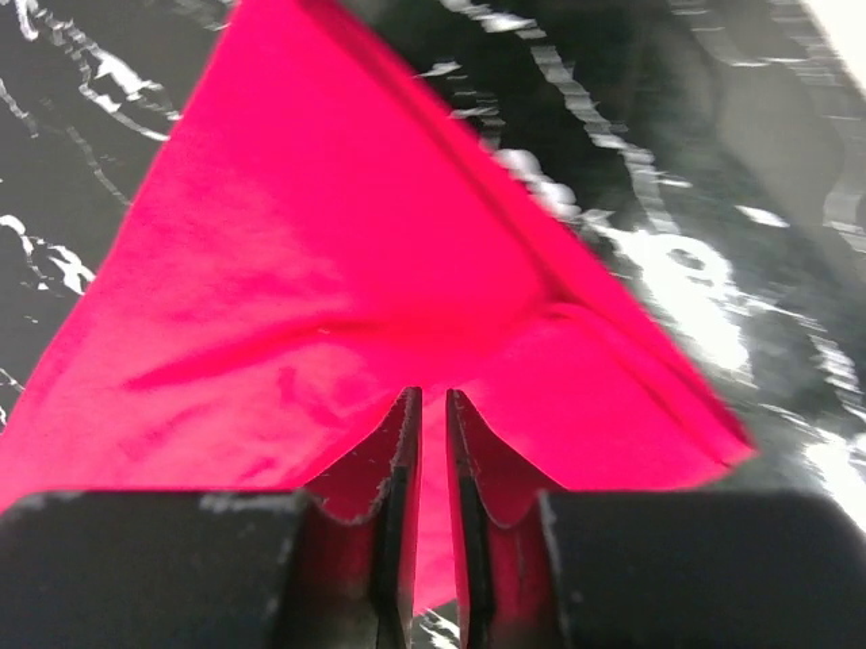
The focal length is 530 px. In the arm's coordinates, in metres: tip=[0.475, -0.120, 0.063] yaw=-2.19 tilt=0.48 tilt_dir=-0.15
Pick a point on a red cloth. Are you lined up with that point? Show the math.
Red cloth: at (340, 271)
Going straight down, the gripper lands at: (466, 324)
Error right in the image ≈ -0.047 m
Error up in the image ≈ 0.018 m
Image right, in the arm's axes = (cos(yaw), sin(yaw)) = (cos(-2.19), sin(-2.19)) = (-0.580, -0.814)
Image up, in the arm's axes = (-sin(yaw), cos(yaw)) = (0.814, -0.580)
Move = error right × image right + error up × image up = -0.047 × (-0.580, -0.814) + 0.018 × (0.814, -0.580) = (0.042, 0.028) m
New position = tip + move = (0.475, -0.120) + (0.042, 0.028) = (0.517, -0.092) m
Distance to move = √(0.042² + 0.028²) = 0.050 m
Lined up (within 0.02 m)? 0.050 ≥ 0.02, so no
